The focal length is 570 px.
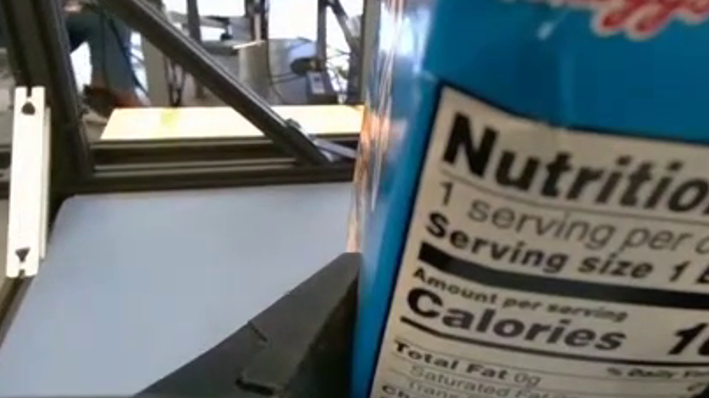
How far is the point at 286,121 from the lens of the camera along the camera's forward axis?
562mm

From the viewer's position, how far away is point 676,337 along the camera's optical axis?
2.26 inches

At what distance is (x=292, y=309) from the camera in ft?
0.269

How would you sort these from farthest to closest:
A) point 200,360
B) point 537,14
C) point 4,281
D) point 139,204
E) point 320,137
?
point 320,137 > point 139,204 > point 4,281 > point 200,360 > point 537,14

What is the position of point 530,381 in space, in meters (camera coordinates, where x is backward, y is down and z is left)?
(-0.066, 0.022, -0.021)

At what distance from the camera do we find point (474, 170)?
0.051m

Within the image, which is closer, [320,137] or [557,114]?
[557,114]

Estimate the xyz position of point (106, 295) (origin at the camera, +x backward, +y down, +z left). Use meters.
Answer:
(-0.450, 0.071, 0.182)

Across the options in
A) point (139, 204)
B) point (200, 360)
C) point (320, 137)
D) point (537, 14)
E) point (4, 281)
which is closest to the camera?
point (537, 14)

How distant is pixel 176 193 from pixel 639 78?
56.1 centimetres

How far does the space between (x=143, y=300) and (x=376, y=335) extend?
0.413 metres

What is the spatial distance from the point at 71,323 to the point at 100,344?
33 millimetres

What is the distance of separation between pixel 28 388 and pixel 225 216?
0.674 ft

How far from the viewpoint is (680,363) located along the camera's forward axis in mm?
60

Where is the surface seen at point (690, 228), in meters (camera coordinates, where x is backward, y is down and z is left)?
(-0.049, 0.003, -0.031)

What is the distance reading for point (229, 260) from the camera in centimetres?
48.8

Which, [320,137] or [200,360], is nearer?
[200,360]

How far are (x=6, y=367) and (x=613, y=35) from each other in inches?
17.45

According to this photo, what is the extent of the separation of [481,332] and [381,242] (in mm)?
15

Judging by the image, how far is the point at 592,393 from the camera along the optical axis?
6.6cm

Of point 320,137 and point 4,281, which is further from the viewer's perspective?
point 320,137

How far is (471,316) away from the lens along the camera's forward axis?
61 millimetres

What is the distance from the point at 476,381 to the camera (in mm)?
68
